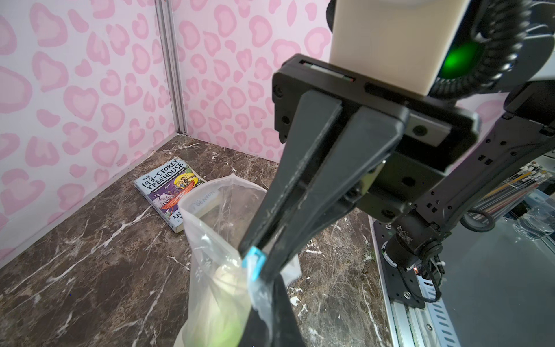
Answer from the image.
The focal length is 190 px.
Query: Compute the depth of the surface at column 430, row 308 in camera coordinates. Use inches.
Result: 15.7
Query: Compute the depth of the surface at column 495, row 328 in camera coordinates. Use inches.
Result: 15.2
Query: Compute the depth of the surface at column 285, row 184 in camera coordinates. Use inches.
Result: 3.4
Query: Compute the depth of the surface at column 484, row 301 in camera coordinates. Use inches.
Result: 16.6
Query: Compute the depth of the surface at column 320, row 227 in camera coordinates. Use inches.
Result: 4.2
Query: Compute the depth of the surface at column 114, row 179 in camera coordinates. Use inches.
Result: 20.9
